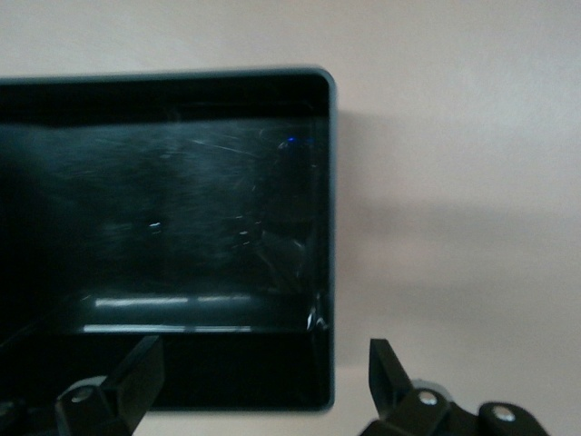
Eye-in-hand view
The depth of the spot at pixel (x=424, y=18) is 28 centimeters.
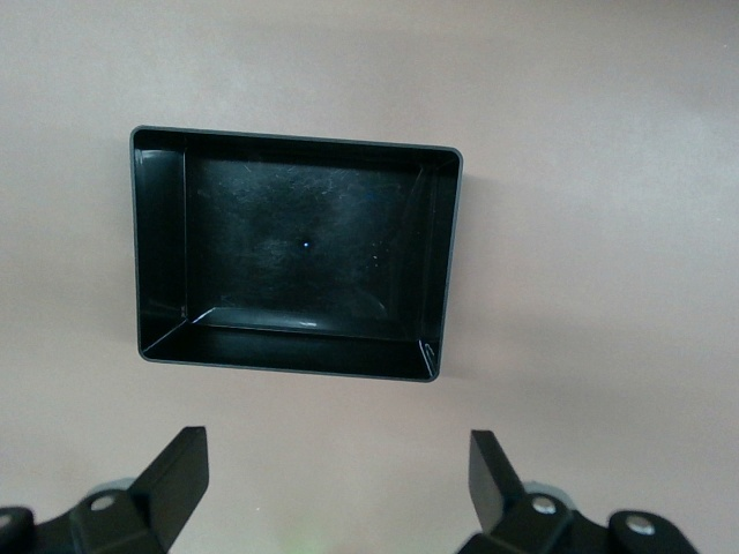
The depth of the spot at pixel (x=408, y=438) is 59 centimeters.
